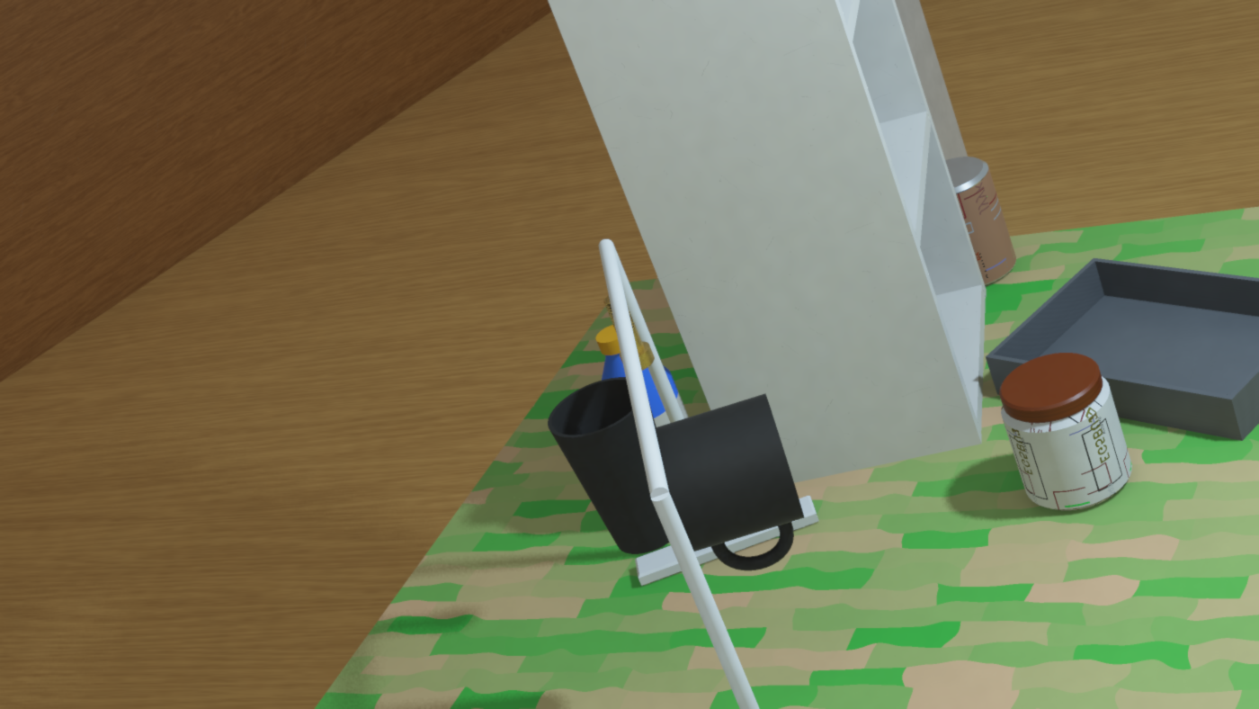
As far as I can tell, the tray @ (1155, 343) is 5.9 ft from the camera.
The jar @ (1065, 431) sits 5.3 ft from the camera.
Pixel (691, 369) is at a depth of 6.8 ft.
The mug @ (731, 480) is at a depth of 4.5 ft.
The tray @ (1155, 343) and the mug @ (731, 480) are 2.0 ft apart.
In terms of distance to the camera, between the cup @ (610, 462) and pixel (840, 409) the larger belongs to pixel (840, 409).
The range from the camera to pixel (49, 541) is 12.1 ft.
The 3D distance between the cup @ (610, 462) and the jar @ (1065, 431) comes to 1.2 ft.
